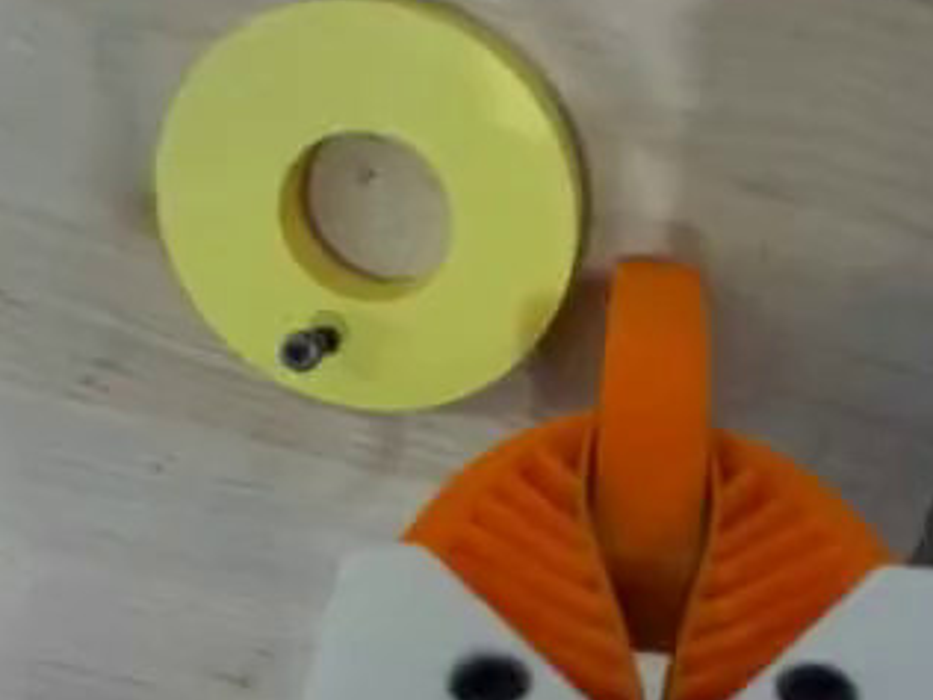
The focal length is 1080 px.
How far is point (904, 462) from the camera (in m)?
0.26
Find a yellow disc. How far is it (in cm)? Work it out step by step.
Position in the image: (346, 66)
Opposite edges: (160, 203), (580, 203)
Span in pixels = 580 - 160 = 420 px
Physical span ≈ 8.8 cm
Distance from the camera = focal length * physical span / span in pixels = 1080 * 8.8 / 420 = 22.6 cm
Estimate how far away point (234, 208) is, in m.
0.23
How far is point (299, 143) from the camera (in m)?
0.22
